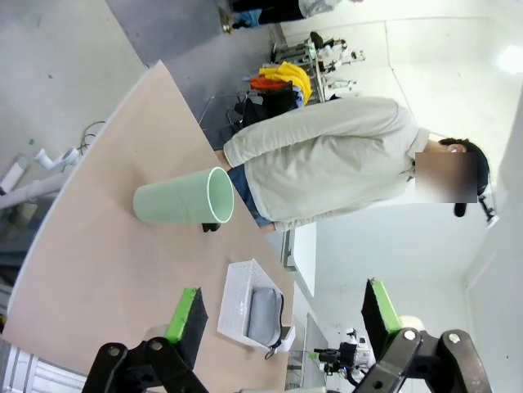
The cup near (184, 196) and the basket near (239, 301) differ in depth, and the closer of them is the cup.
